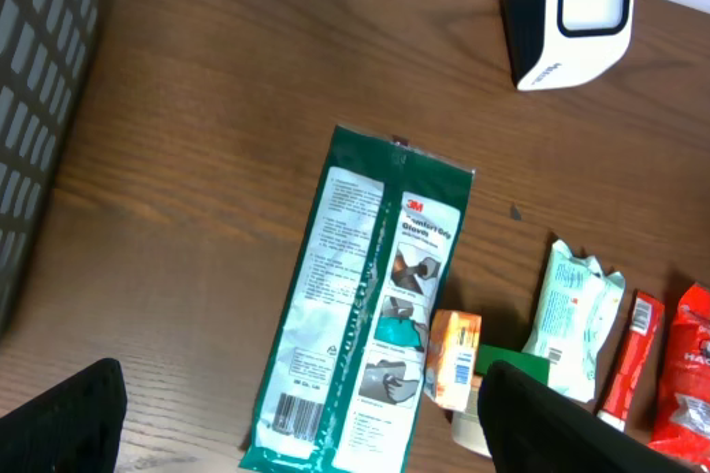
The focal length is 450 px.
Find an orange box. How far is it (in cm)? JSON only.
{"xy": [454, 334], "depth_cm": 35.0}
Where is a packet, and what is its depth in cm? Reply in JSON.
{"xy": [342, 382], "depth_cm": 36.6}
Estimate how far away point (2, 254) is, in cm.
27.9
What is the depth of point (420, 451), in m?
0.39
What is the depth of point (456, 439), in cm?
35.5
